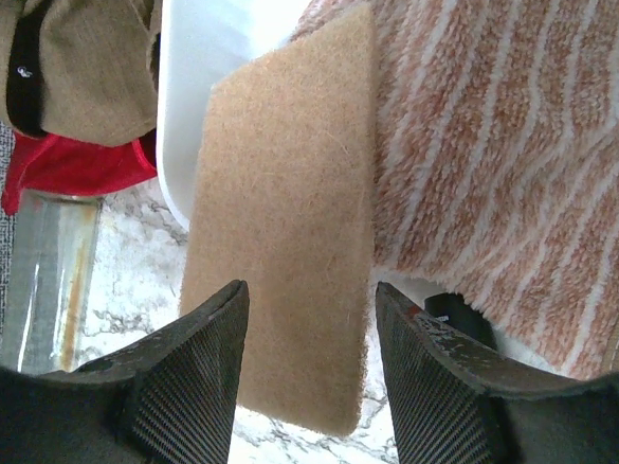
To protect a centred gripper from the red cloth seen at (57,164), on which side should a bumper pad go, right or left?
=> left
Someone directly in front of the camera, looking back at it, wants to face the red cloth seen at (57,164). Should they turn left or right?
=> right
